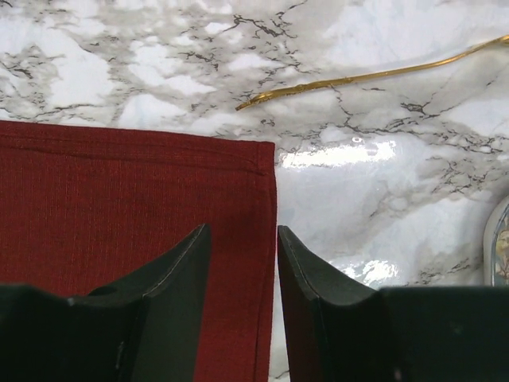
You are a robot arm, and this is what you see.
### Would the tool's pointing direction hit within 1 centimeter of the gold utensil? Write 1 for yes and 0 for no.
0

### What distance along the pointing axis separates the jaws from the dark red napkin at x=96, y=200?
3.3 centimeters.

### To grab the dark red napkin, do I steer left or right?
Left.

